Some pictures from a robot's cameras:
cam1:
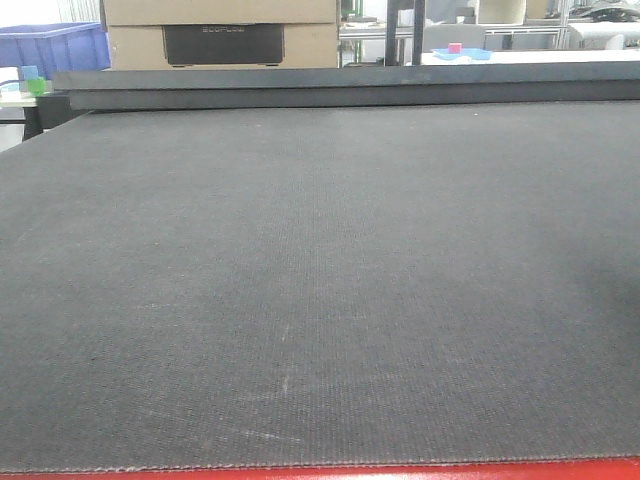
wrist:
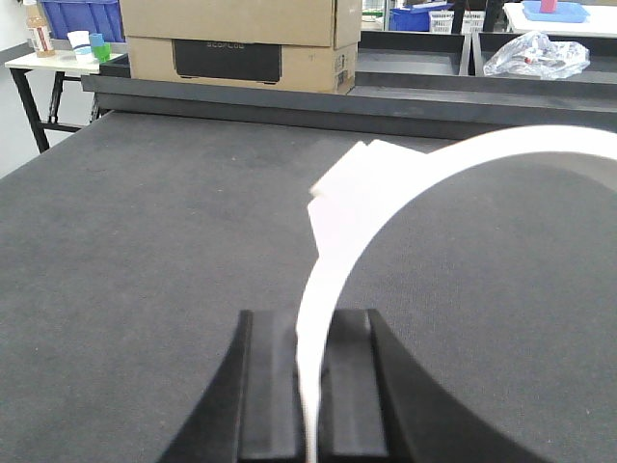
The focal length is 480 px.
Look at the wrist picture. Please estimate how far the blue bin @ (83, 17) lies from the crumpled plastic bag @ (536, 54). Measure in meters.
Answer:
1.55
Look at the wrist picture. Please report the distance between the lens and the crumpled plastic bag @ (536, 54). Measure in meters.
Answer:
1.42
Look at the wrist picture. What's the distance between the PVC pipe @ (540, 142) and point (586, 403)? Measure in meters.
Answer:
0.44
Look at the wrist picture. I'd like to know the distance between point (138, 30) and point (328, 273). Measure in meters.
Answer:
1.10
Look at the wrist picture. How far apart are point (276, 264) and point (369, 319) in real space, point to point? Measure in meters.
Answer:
0.53
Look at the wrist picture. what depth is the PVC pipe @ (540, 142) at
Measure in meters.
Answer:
0.11
